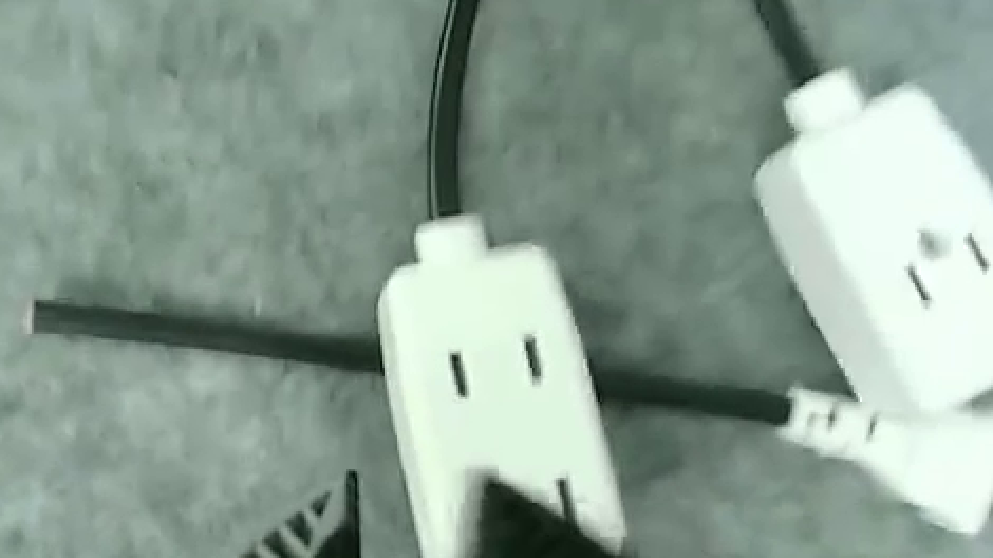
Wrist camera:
the plug near 926,296 longest visible dimension: 5.7 centimeters.
